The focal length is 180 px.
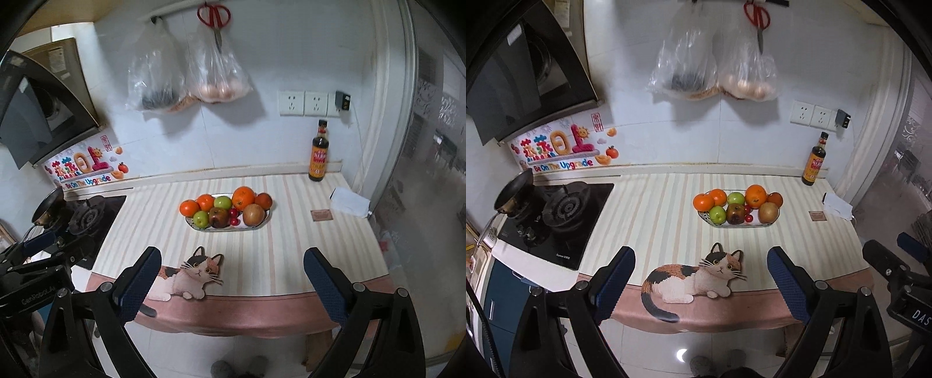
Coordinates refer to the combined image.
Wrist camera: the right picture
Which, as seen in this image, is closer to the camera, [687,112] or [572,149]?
[687,112]

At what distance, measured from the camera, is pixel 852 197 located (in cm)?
63.0

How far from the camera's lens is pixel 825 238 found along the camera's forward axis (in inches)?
19.60

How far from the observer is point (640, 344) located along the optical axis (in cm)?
80.3

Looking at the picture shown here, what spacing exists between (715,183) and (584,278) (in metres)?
0.581

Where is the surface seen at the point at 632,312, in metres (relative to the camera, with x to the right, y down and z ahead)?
(-0.172, 0.293, 0.360)

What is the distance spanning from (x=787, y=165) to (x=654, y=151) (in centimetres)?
56.5

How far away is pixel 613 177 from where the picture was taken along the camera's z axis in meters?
0.735

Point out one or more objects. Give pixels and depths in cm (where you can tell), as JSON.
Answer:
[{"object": "yellowish apple", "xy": [768, 213], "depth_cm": 50.0}, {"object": "gas stove", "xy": [556, 215], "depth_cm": 54.4}, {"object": "oval patterned plate", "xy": [739, 226], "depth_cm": 53.8}, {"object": "pan", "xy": [514, 191]}]

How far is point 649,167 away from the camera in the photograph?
724 millimetres

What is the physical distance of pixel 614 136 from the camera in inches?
24.60

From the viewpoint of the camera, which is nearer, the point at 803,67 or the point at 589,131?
the point at 803,67

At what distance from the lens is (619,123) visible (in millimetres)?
583

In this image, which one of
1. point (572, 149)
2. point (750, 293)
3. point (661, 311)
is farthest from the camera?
point (572, 149)

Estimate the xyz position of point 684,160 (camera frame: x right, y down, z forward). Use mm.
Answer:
(-61, -151, 714)

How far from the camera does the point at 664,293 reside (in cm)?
40.4

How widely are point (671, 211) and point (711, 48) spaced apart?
53.1 centimetres

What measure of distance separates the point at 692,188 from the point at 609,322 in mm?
1092
